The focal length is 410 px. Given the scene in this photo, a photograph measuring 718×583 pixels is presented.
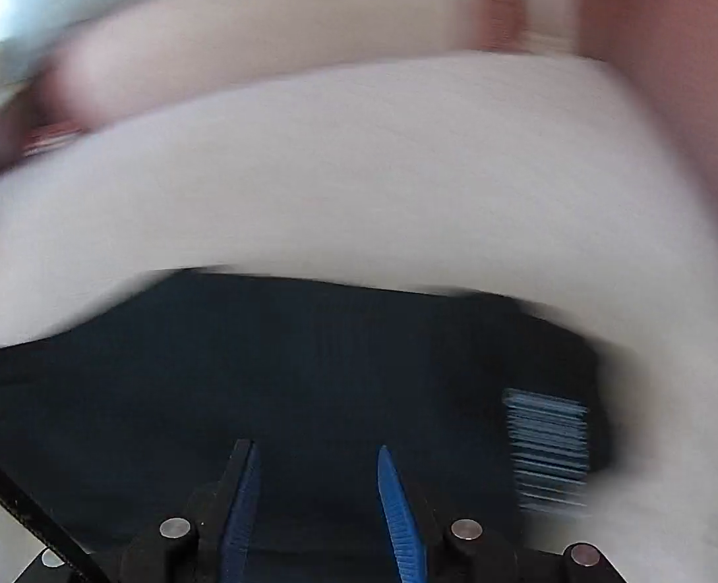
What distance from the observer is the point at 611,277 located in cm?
22.1

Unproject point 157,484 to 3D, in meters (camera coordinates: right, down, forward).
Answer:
(-0.111, 0.106, 0.189)

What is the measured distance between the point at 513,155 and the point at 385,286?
0.159m

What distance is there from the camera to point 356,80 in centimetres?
40.4

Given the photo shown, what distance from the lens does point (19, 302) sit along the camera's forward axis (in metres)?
0.311

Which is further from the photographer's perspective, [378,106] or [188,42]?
[188,42]

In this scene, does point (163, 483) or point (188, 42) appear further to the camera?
point (188, 42)

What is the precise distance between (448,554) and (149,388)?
21.4 cm

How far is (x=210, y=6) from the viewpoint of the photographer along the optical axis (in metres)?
0.437

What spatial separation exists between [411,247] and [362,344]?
0.249ft

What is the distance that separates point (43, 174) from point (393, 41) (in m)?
0.540

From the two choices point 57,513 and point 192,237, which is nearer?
point 57,513

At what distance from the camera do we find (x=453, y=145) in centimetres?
30.9

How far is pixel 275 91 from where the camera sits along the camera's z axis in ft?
1.382

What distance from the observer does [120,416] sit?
21.5 cm

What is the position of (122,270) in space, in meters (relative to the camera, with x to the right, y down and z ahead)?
(-0.192, -0.022, 0.296)

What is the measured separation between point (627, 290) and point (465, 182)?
13.4 centimetres

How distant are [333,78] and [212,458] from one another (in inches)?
15.73

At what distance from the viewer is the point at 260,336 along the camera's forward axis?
0.754 ft

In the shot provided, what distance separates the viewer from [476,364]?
7.80 inches

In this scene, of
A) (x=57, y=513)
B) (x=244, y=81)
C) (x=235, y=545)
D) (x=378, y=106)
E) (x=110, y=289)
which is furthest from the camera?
(x=244, y=81)

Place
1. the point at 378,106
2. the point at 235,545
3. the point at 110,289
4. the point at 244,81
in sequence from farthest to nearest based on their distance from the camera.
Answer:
the point at 244,81 → the point at 378,106 → the point at 110,289 → the point at 235,545

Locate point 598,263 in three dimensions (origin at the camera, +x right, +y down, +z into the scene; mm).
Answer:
(153, -22, 228)
